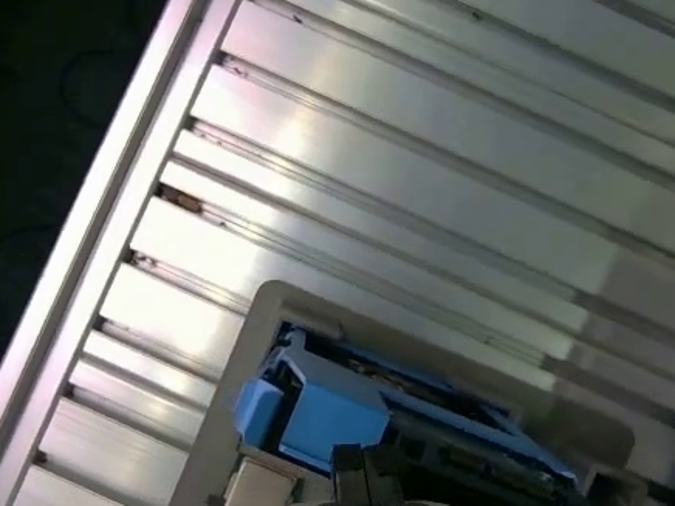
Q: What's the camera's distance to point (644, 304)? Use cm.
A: around 34.2 cm
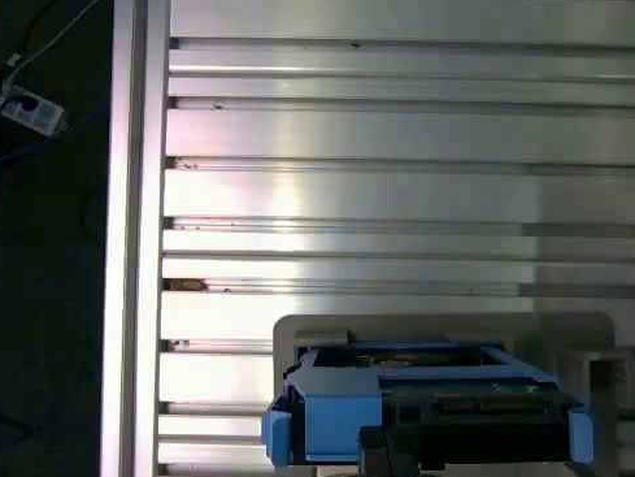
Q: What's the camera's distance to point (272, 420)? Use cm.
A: around 17.1 cm
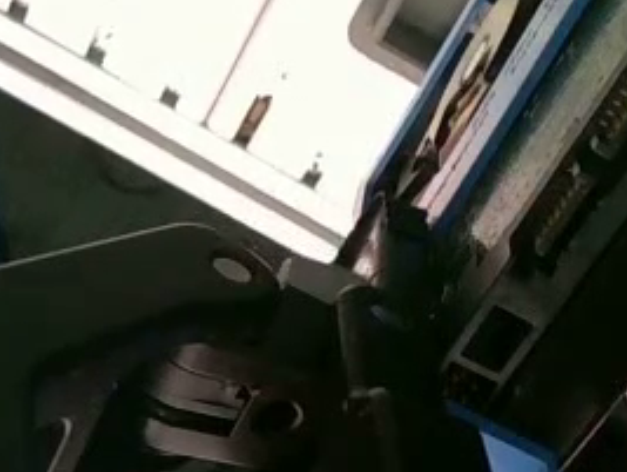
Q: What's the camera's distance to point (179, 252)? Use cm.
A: around 11.0 cm
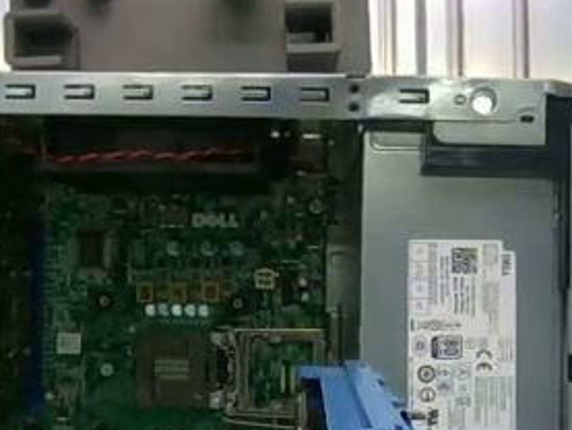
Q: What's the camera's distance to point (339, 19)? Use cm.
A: around 48.4 cm
